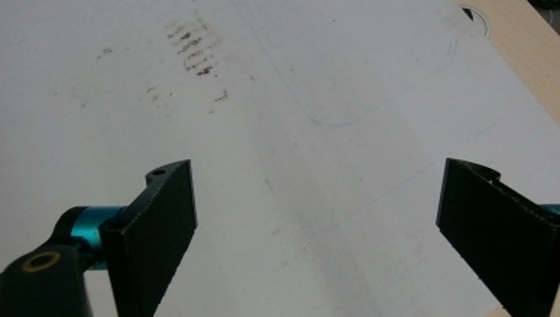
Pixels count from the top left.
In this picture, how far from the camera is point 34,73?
~312 mm

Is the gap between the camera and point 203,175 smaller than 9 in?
Nope

